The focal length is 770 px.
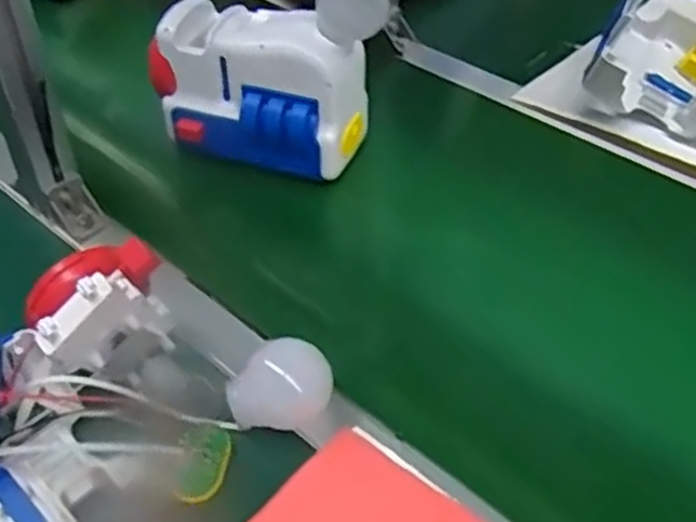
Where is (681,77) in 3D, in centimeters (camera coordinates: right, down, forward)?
(35.3, -19.5, 80.3)

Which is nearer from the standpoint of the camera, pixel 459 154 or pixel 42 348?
pixel 42 348

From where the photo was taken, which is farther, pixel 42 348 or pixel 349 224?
pixel 349 224

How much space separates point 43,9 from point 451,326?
2.620 ft

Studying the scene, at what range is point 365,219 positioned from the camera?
1247 mm

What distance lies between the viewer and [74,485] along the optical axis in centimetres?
50.3

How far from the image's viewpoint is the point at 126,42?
3.290 feet

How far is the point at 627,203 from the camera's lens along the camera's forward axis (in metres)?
1.201

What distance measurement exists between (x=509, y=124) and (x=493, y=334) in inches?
15.96

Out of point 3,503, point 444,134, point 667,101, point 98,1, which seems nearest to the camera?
point 3,503

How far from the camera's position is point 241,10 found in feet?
2.249

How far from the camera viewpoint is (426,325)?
1.331 metres

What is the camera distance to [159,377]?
22.15 inches

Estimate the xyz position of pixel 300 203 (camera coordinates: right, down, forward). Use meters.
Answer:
(-0.049, -0.060, 0.798)

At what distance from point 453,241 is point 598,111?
47.3 centimetres

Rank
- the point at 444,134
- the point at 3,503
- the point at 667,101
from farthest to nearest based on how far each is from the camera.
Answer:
the point at 444,134
the point at 667,101
the point at 3,503

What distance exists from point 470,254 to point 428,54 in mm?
439

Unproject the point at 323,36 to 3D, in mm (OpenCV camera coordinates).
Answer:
(-21, -194, 653)

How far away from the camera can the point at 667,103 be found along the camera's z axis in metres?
0.771

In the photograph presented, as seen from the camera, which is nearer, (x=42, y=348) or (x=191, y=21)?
(x=42, y=348)

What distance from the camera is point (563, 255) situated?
1.265 m

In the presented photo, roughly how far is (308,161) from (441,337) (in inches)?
27.93

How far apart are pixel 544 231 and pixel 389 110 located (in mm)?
324
